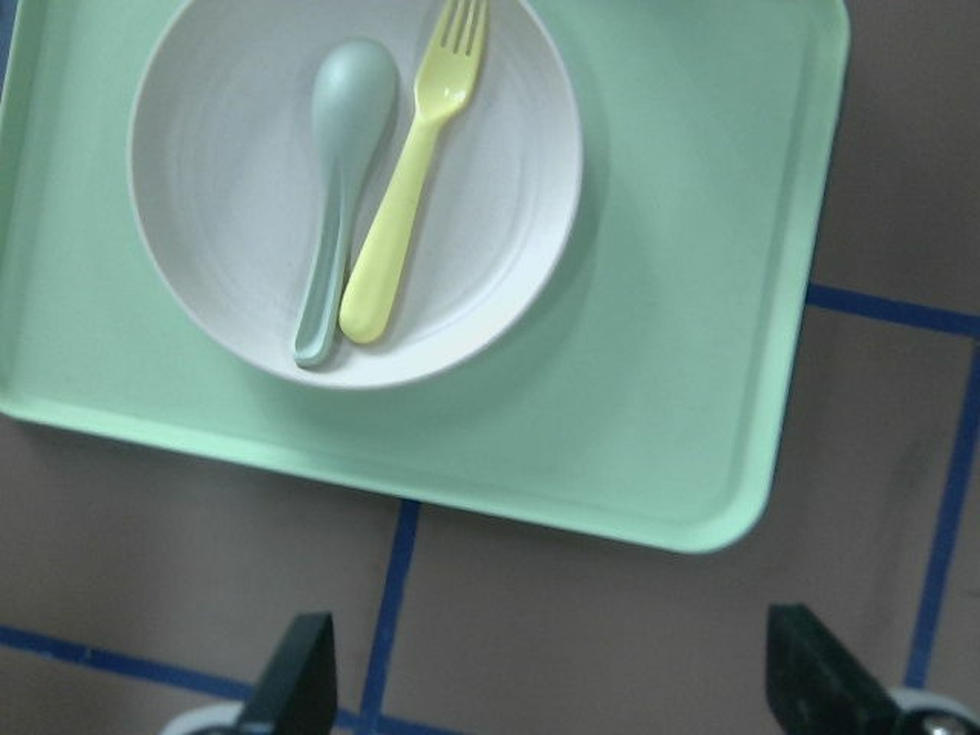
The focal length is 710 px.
The straight-line distance between the gripper tips and the plate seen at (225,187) is 26 cm.
Taken left-right from the claw, the mint-green rectangular tray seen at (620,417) is located 5 cm right.
Moving straight along its axis, the tool tip reaches the level of the spoon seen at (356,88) after 18 cm.
